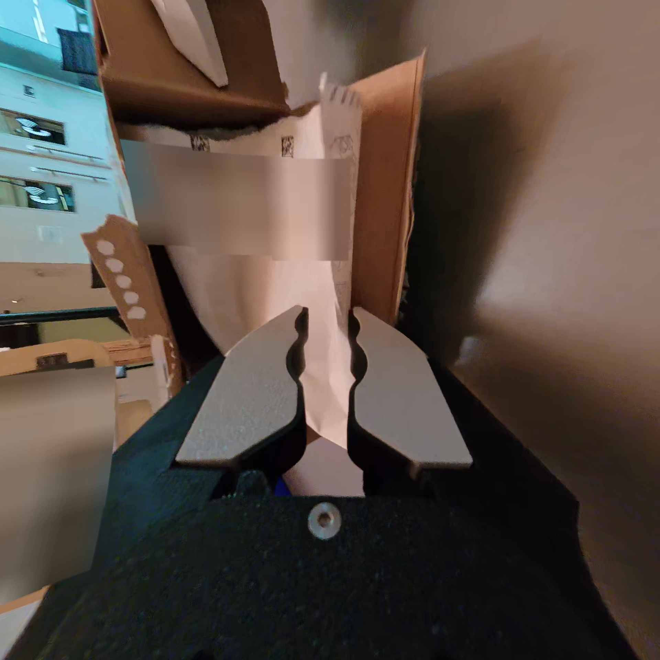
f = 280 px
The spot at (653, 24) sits 7.7 centimeters from the camera.
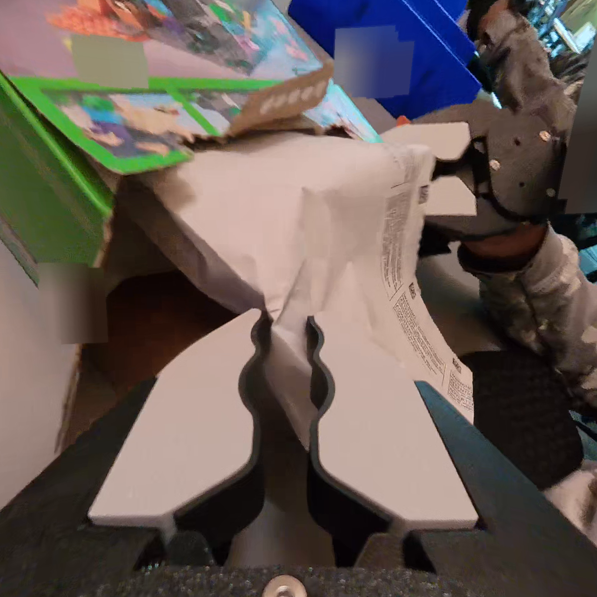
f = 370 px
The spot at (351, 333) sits 11.2 centimeters from the camera.
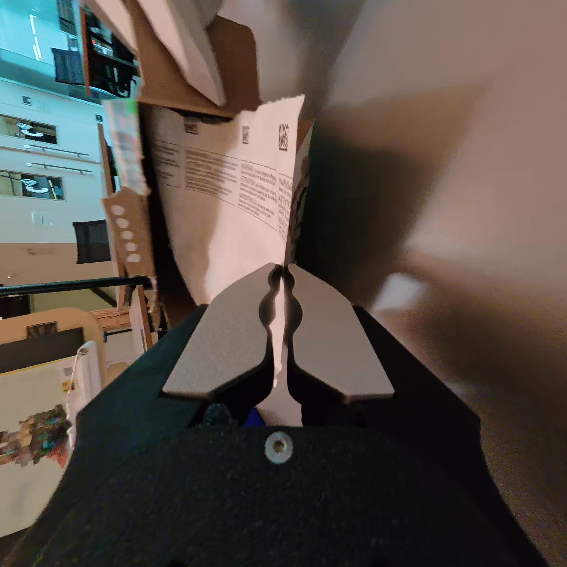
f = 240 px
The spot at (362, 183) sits 15.3 centimeters from the camera.
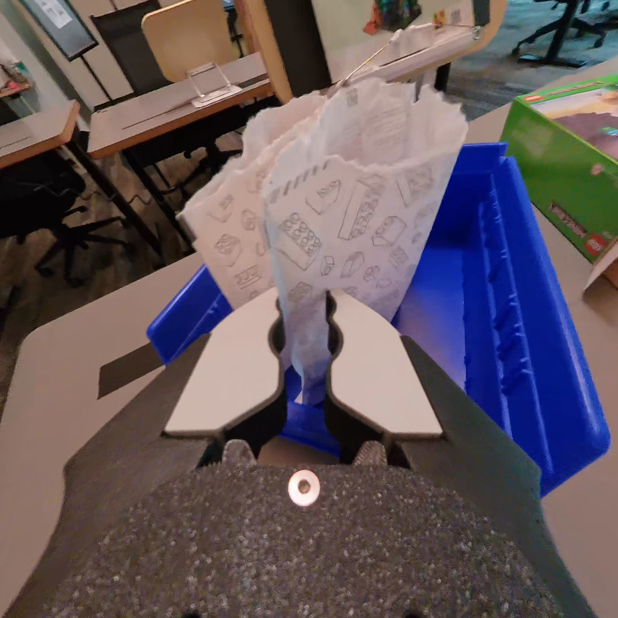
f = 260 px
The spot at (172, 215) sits 170.6 centimeters from the camera.
